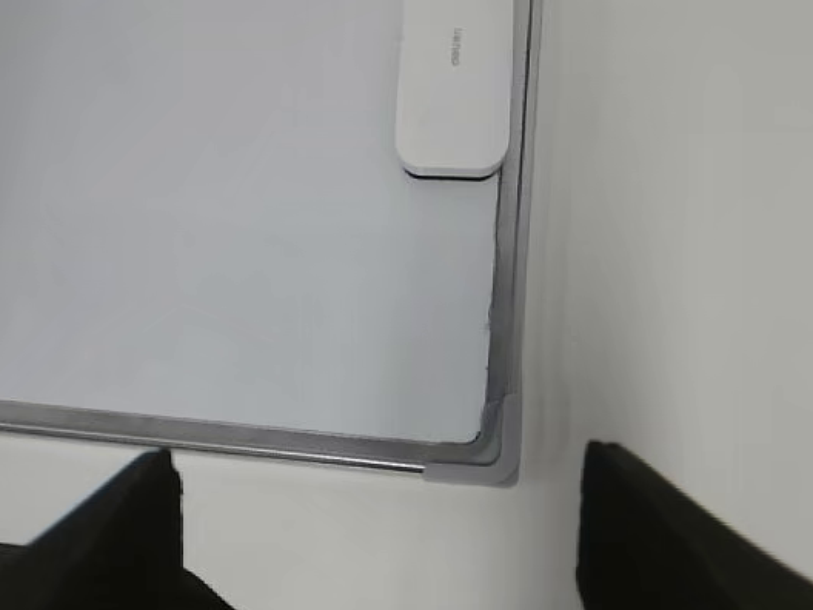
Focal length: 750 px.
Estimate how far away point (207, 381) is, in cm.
40.8
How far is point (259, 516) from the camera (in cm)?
39.2
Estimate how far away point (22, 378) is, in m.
0.417
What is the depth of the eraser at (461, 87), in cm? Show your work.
Physical size ~ 6.4 cm
Endpoints: (398, 85), (510, 90)
Size in pixels = sqrt((510 - 398)**2 + (90 - 85)**2) = 112 px
Depth = focal length * physical size / size in pixels = 750 * 6.4 / 112 = 42.9 cm
